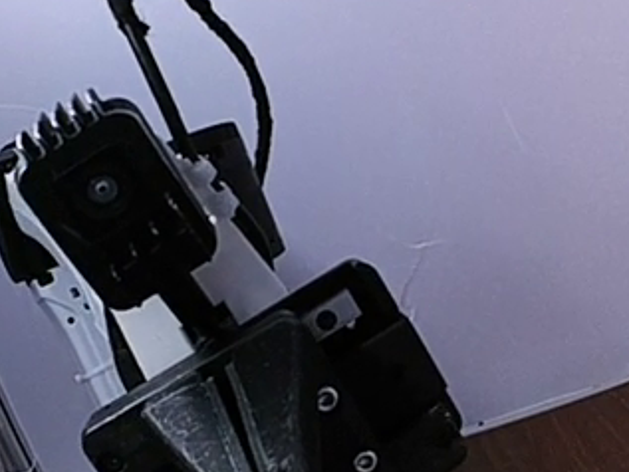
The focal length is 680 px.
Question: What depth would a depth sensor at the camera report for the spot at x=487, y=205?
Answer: ~724 millimeters

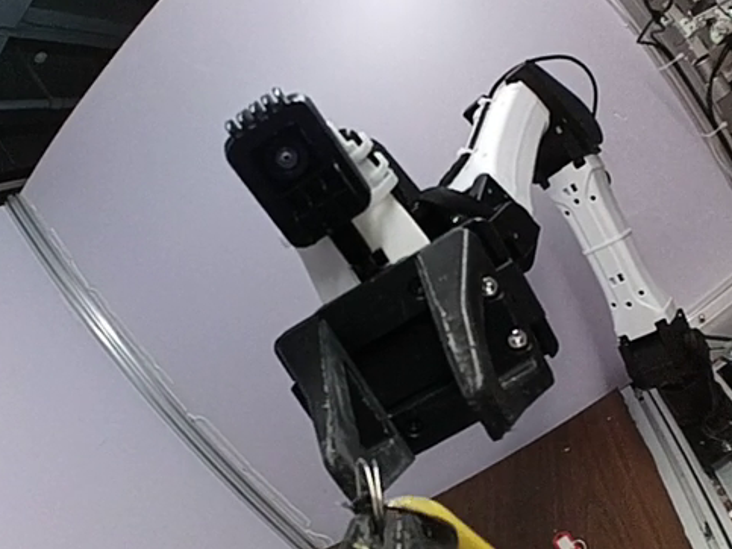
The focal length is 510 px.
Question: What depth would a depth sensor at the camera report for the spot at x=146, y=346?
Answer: ~910 millimeters

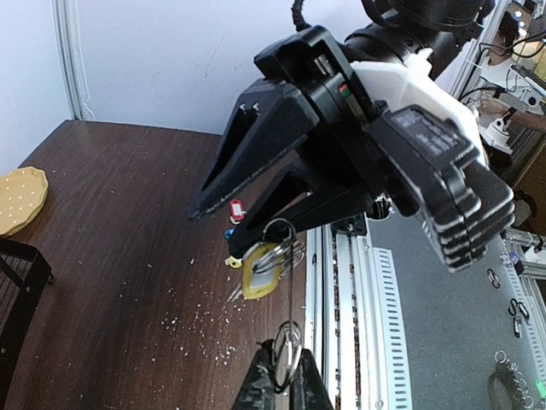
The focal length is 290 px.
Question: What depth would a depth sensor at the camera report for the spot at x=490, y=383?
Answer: ~341 millimeters

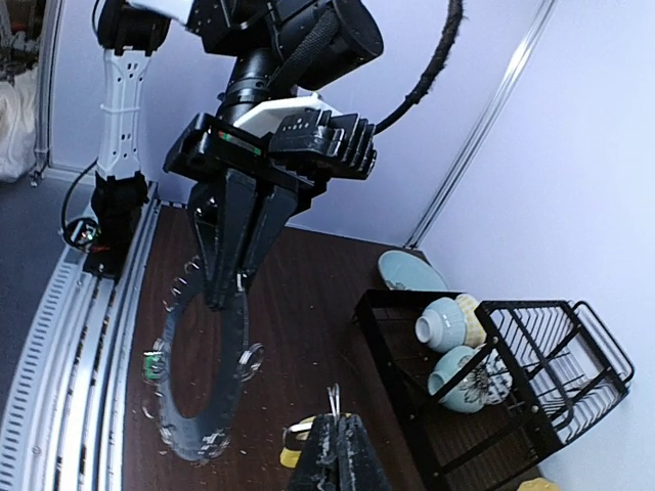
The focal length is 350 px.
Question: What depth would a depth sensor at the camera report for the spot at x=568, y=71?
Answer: ~593 millimeters

